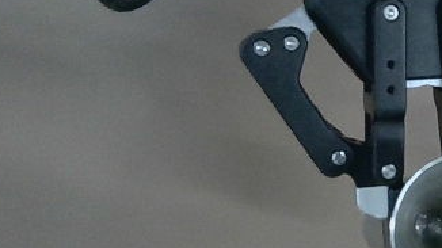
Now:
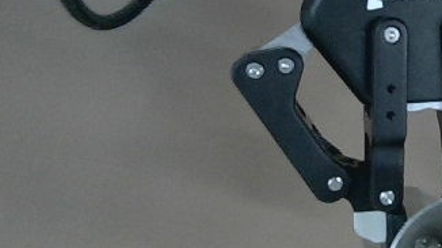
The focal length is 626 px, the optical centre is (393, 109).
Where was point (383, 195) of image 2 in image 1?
[384, 169]
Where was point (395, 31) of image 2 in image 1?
[394, 9]
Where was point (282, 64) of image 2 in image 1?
[288, 42]
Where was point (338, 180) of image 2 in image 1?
[341, 155]
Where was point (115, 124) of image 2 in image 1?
[117, 133]
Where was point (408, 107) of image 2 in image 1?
[408, 84]
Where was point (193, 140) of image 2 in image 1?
[193, 147]
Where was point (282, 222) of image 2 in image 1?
[282, 226]
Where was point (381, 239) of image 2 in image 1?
[383, 214]
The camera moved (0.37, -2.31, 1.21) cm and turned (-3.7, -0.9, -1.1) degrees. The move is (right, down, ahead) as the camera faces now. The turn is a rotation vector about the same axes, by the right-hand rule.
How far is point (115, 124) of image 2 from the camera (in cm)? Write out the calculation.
Same point in image 1: (117, 133)
Lens distortion: small
Corrected for the turn = (117, 133) rotated by (3.7, 0.9, 1.1) degrees = (129, 87)
Parallax in y = 87 - 124 = -37 px
Pixels from centre = 87 - 109 = -22 px
Depth = (focal length · move down - pixels from centre · move ahead) / parallax = (626 · (-2.31) - (-22) · 1.21) / (-37) = (-1446.06 - (-26.62)) / (-37) = -1419.44 / (-37) = 38.4 cm
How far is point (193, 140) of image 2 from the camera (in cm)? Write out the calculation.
Same point in image 1: (193, 147)
Lens distortion: small
Corrected for the turn = (193, 147) rotated by (3.7, 0.9, 1.1) degrees = (204, 103)
Parallax in y = 103 - 140 = -37 px
Pixels from centre = 103 - 109 = -6 px
Depth = (focal length · move down - pixels from centre · move ahead) / parallax = (626 · (-2.31) - (-6) · 1.21) / (-37) = (-1446.06 - (-7.26)) / (-37) = -1438.8 / (-37) = 38.9 cm
